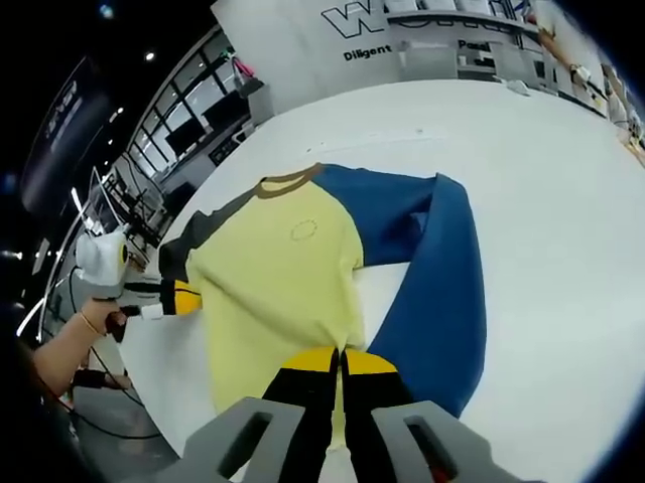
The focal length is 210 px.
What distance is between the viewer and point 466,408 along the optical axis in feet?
0.315

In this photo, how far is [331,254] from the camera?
21.4 cm

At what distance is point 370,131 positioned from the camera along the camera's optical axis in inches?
14.97

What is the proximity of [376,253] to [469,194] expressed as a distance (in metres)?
0.133

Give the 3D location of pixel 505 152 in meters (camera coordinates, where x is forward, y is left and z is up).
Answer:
(0.220, -0.261, 0.152)

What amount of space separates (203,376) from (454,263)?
287 mm

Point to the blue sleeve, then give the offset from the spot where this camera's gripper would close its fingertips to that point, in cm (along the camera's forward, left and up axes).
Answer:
(443, 292), offset (2.1, -7.4, 2.3)

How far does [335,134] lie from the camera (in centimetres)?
43.0

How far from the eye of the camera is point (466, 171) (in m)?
0.225

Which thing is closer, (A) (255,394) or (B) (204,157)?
(A) (255,394)

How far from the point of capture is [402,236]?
187mm

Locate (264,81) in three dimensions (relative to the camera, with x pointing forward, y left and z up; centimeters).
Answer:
(181.6, 83.7, 203.2)

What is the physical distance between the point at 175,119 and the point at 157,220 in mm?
2181

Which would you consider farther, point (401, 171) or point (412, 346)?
point (401, 171)

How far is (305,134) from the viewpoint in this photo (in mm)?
504

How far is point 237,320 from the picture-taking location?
0.631ft

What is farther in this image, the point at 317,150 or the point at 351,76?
the point at 351,76

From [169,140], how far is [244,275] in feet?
9.292
